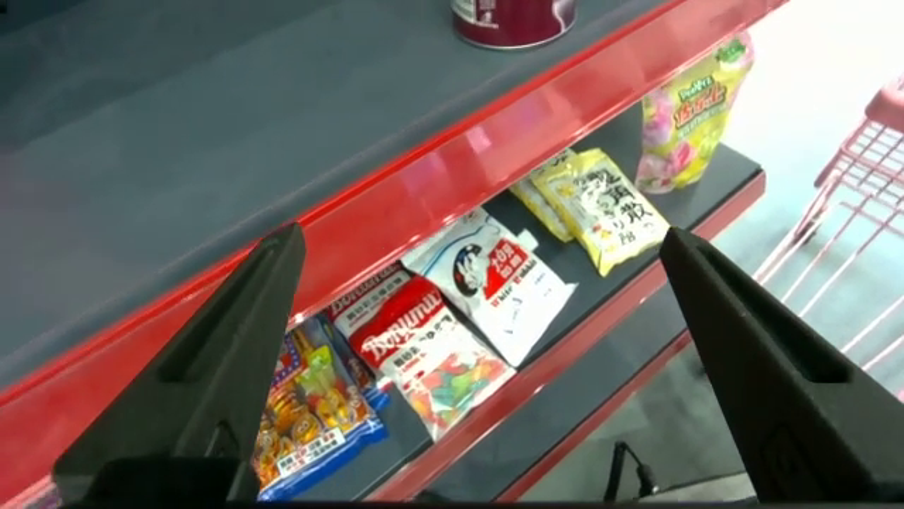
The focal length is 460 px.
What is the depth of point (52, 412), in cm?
16.6
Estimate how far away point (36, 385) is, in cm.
16.0
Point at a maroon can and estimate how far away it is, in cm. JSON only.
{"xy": [497, 23], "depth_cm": 22.2}
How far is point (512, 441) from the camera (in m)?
0.90
